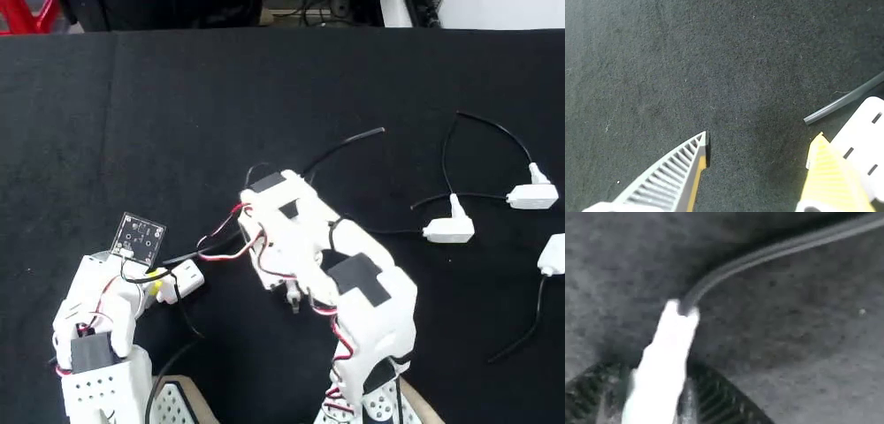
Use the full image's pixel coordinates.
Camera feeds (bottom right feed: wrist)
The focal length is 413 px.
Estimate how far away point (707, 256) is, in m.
0.087
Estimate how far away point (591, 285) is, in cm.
9.5
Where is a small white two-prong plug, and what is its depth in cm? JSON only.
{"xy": [656, 384], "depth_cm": 11.5}
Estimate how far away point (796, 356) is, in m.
0.119
